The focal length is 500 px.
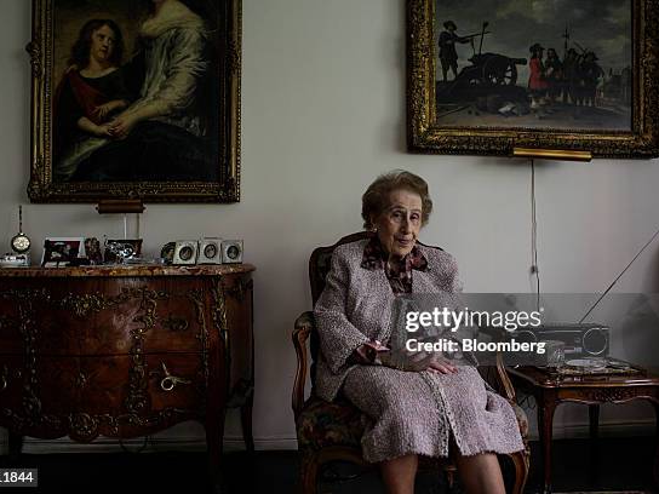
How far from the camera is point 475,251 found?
8.80 ft

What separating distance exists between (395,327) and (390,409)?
394 millimetres

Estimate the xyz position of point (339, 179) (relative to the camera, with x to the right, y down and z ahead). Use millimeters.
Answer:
(54, -352, 2637)

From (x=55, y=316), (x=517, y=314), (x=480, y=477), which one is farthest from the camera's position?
(x=517, y=314)

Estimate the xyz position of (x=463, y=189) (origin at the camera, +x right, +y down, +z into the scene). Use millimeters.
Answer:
(708, -305, 2675)

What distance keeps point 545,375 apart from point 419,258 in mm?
712

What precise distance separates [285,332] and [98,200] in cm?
116

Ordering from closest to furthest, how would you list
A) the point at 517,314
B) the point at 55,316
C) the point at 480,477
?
1. the point at 480,477
2. the point at 55,316
3. the point at 517,314

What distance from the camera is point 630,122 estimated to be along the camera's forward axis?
2.70 meters

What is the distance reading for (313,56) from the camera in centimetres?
263

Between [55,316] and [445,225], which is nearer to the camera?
[55,316]

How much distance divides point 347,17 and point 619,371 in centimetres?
211

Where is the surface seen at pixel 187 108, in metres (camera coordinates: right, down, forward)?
(-0.73, -0.71, 2.56)

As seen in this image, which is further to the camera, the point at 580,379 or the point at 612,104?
the point at 612,104

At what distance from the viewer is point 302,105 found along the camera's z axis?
2.63m

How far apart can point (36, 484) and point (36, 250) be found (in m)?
1.10

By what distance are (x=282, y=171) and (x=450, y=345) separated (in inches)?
50.9

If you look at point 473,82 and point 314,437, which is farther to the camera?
point 473,82

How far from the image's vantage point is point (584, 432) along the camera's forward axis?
272cm

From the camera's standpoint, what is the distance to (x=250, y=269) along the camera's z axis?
239cm

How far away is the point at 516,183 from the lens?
2699 millimetres

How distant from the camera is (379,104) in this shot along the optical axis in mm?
2645

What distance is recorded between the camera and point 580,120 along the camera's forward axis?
106 inches
